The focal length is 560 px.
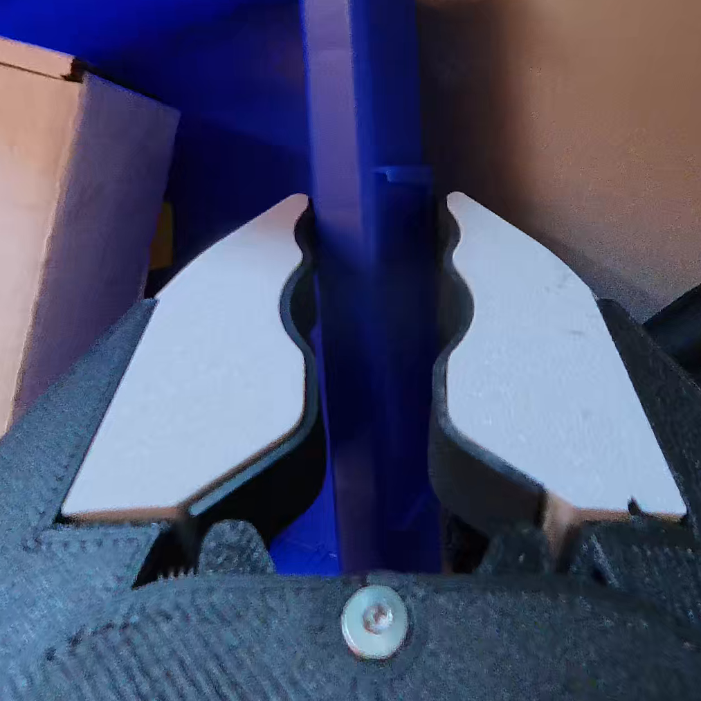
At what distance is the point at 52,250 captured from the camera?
0.447ft

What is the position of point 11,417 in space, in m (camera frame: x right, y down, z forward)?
(-0.083, 0.013, 0.147)

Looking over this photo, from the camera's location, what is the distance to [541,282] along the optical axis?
3.79 inches

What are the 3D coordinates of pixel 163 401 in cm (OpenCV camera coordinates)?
(-2.5, 0.5, 8.0)

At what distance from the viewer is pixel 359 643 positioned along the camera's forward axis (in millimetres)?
57

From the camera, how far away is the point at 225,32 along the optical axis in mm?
158

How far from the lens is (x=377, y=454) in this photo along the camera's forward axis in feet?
0.428

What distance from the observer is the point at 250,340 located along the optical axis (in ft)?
0.288

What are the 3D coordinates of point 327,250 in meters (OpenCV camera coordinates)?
(-0.005, -0.023, 0.118)

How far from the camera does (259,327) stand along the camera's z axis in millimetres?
90

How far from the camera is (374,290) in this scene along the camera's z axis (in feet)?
0.383

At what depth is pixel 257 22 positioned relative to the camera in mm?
152

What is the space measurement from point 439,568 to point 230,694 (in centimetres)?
11.3
